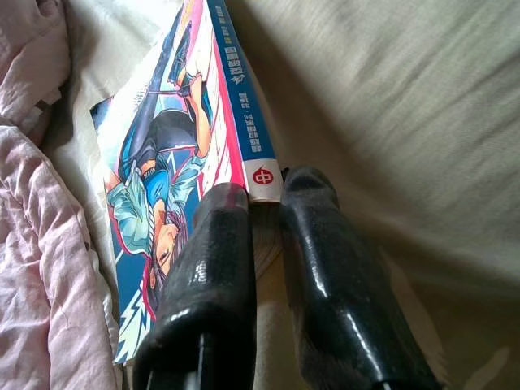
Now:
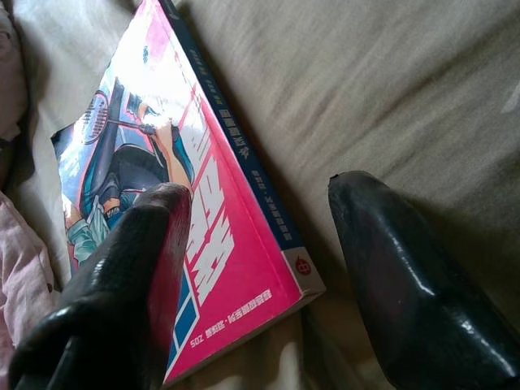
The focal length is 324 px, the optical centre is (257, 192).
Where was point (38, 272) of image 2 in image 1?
[76, 230]
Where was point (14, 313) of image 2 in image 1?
[51, 267]
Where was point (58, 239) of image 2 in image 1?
[96, 201]
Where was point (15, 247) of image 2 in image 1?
[54, 204]
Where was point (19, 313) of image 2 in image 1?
[56, 267]
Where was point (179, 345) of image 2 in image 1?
hidden
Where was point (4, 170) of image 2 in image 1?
[42, 132]
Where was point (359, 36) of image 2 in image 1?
out of view
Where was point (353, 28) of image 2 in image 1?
out of view
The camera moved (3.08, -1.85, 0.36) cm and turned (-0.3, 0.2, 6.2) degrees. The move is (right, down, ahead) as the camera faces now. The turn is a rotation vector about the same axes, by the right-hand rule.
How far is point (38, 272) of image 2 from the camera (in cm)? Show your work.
Same point in image 1: (76, 230)
Lens distortion: small
Corrected for the turn = (76, 230) rotated by (0.3, -0.2, -6.2) degrees = (80, 248)
Parallax in x = 80 − 38 = 42 px
Pixels from centre = 80 − 257 = -177 px
Depth = (focal length × move right − pixels from centre × move ahead) ÷ parallax = (324 × 3.08 − (-177) × 0.36) ÷ 42 = (997.92 − (-63.72)) ÷ 42 = 1061.64 ÷ 42 = 25.3 cm
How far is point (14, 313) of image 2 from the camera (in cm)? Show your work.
Same point in image 1: (51, 267)
Lens distortion: small
Corrected for the turn = (51, 267) rotated by (0.3, -0.2, -6.2) degrees = (59, 287)
Parallax in x = 59 − 14 = 45 px
Pixels from centre = 59 − 257 = -198 px
Depth = (focal length × move right − pixels from centre × move ahead) ÷ parallax = (324 × 3.08 − (-198) × 0.36) ÷ 45 = (997.92 − (-71.28)) ÷ 45 = 1069.2 ÷ 45 = 23.8 cm
